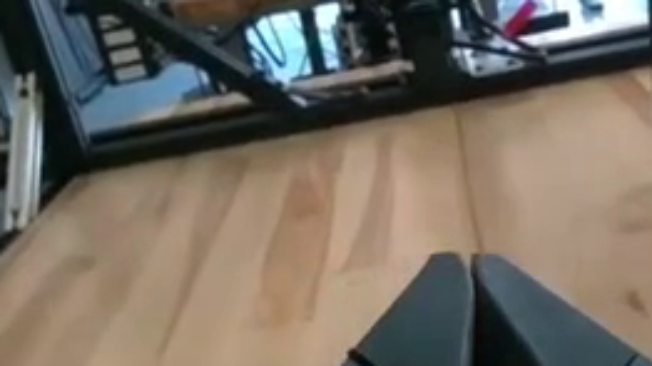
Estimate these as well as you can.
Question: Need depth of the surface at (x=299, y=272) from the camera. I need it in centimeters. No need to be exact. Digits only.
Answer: 52

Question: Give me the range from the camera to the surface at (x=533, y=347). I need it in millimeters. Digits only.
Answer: 76

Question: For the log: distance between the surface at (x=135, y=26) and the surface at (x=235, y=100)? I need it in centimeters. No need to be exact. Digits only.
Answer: 15

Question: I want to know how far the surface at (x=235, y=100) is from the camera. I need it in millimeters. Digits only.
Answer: 856

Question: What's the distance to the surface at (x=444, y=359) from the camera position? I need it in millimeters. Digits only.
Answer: 75

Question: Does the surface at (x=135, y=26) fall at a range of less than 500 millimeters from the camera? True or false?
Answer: false

